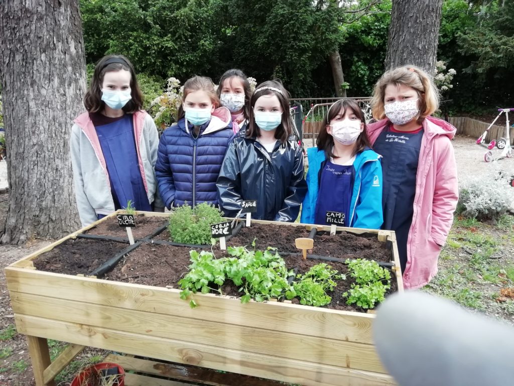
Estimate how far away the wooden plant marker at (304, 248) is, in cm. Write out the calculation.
Edge pixels: (304, 237), (304, 259)
True span parallel to the image plane ≈ 11.4 cm
Apparent span = 259 − 237 = 22 px
Focal length ≈ 370 px
Distance = focal length × true span / apparent span = 370 × 11.4 / 22 = 191.7 cm
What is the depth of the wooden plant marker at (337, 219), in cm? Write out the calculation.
Edge pixels: (334, 211), (334, 234)
True span parallel to the image plane ≈ 13.6 cm
Apparent span = 234 − 211 = 23 px
Distance = focal length × true span / apparent span = 370 × 13.6 / 23 = 218.8 cm
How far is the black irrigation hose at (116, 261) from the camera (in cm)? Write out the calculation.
Edge pixels: (94, 276), (142, 240)
True span parallel to the image plane ≈ 30.9 cm
Apparent span = √((142 − 94)² + (276 − 240)²) = 60 px
Distance = focal length × true span / apparent span = 370 × 30.9 / 60 = 190.6 cm
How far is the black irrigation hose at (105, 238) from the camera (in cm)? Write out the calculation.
Edge pixels: (77, 235), (128, 241)
True span parallel to the image plane ≈ 31.8 cm
Apparent span = √((128 − 77)² + (241 − 235)²) = 51 px
Distance = focal length × true span / apparent span = 370 × 31.8 / 51 = 230.7 cm
